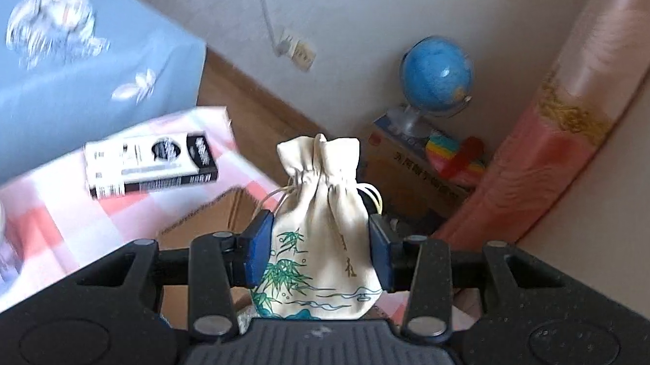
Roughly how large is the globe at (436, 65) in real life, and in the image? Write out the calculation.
Real span ≈ 20.4 cm
Endpoints: (436, 36), (436, 113)
Span in the image = 113 - 36 = 77 px
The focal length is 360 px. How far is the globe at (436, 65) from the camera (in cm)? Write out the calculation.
Depth = focal length * real span / span in the image = 360 * 20.4 / 77 = 95.4 cm
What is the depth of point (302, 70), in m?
1.346
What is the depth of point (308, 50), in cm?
130.1
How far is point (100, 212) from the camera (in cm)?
32.5
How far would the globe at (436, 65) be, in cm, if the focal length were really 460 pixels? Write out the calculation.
Depth = focal length * real span / span in the image = 460 * 20.4 / 77 = 121.9 cm
